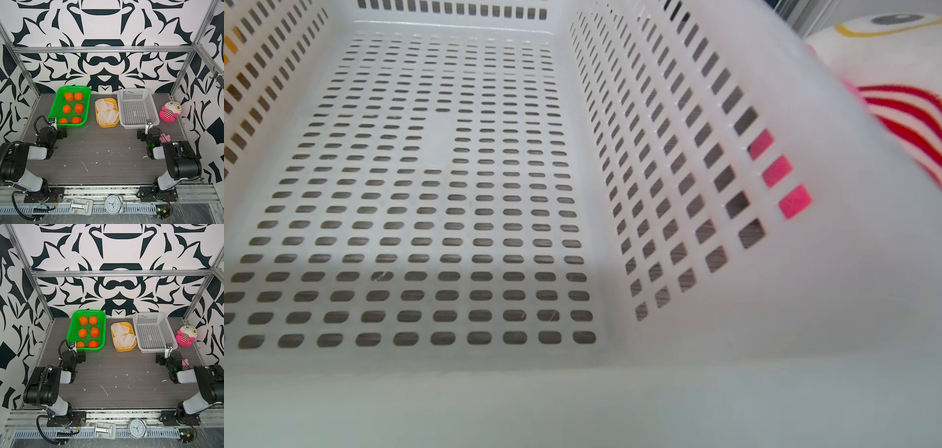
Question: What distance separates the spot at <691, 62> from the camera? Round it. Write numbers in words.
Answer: fourteen centimetres

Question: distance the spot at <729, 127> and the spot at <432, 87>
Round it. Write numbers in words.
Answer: twenty-one centimetres

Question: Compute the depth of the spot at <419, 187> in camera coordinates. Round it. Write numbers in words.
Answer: eighteen centimetres

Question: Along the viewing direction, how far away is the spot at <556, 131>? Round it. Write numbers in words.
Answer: twenty-three centimetres

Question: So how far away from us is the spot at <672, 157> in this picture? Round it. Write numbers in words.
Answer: fifteen centimetres

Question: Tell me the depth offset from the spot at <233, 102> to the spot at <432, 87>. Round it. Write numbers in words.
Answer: eight centimetres

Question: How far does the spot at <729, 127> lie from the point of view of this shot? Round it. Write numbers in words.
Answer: twelve centimetres

